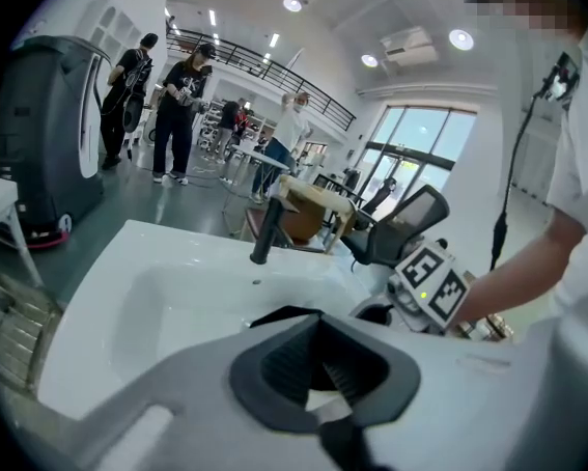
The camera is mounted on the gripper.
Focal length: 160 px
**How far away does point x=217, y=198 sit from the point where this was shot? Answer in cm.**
191.8 cm

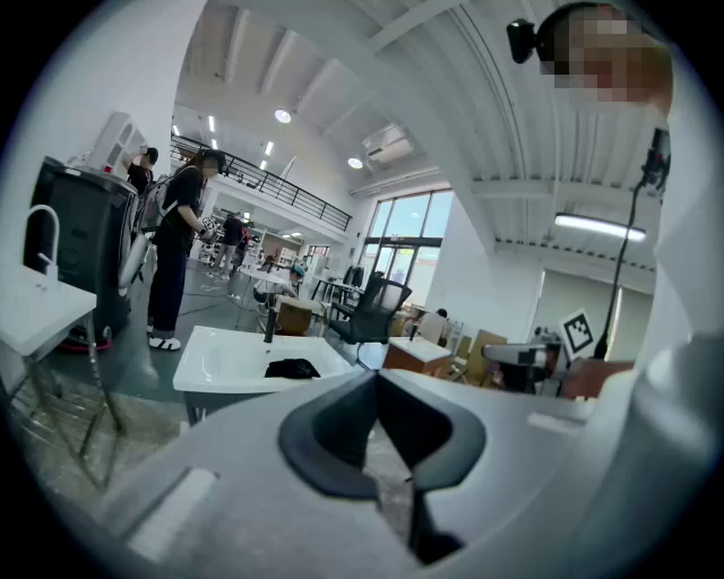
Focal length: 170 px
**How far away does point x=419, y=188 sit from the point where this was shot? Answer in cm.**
514.9 cm

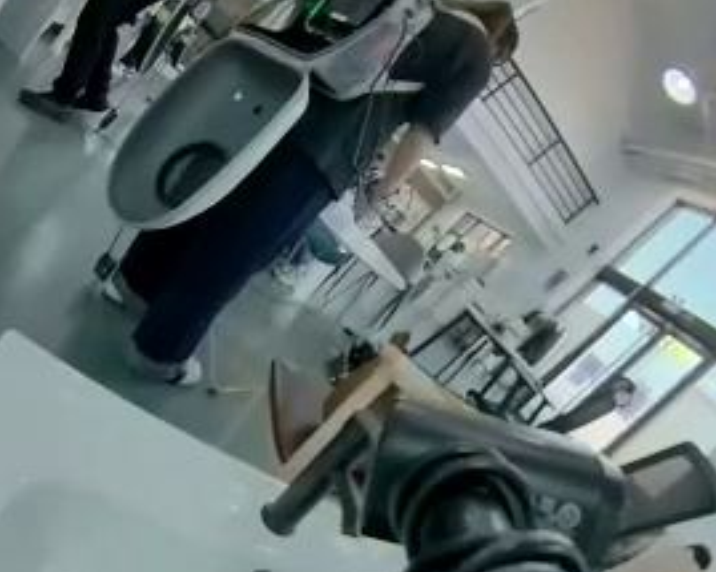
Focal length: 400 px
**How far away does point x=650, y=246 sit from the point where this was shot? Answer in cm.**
516.8 cm

